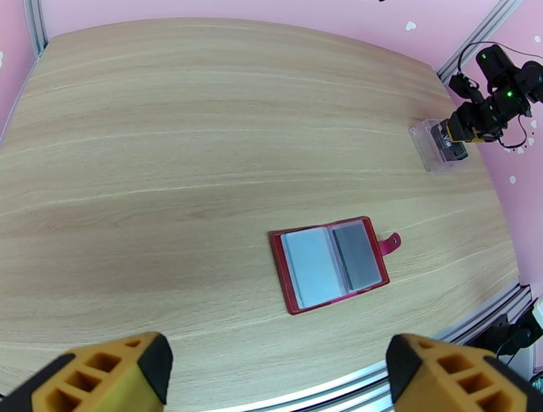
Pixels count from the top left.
<question>I need the width of the card holder near (328, 263). Reply in plain English.</question>
<answer>I'd estimate 4.0 in.</answer>
<question>Depth to the card holder near (328, 263), please. Reply in plain English.</question>
<answer>Somewhere near 14.1 in.</answer>
